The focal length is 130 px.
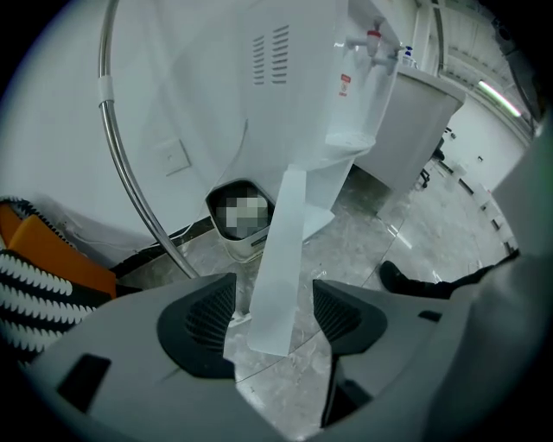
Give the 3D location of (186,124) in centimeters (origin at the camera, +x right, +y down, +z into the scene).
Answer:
(-24.6, -25.6, 26.9)

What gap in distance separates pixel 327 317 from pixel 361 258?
61.9 cm

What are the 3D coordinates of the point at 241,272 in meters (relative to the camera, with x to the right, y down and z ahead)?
(-0.143, 0.221, 0.501)

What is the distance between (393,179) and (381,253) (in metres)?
0.412

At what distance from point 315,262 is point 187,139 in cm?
64.4

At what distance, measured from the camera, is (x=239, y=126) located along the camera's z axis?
0.360 m

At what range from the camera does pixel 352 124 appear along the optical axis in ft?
0.835

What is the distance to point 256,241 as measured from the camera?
40.1 cm

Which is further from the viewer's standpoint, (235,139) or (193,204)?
(193,204)

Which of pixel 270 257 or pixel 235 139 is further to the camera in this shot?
pixel 235 139

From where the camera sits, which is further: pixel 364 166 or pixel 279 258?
pixel 364 166

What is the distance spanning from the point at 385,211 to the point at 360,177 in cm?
44.3

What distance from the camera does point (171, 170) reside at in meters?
0.327

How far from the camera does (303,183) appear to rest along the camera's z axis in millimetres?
230

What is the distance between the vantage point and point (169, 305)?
1.63 inches

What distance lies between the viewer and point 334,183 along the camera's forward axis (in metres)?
0.509

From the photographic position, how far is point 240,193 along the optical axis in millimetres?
491
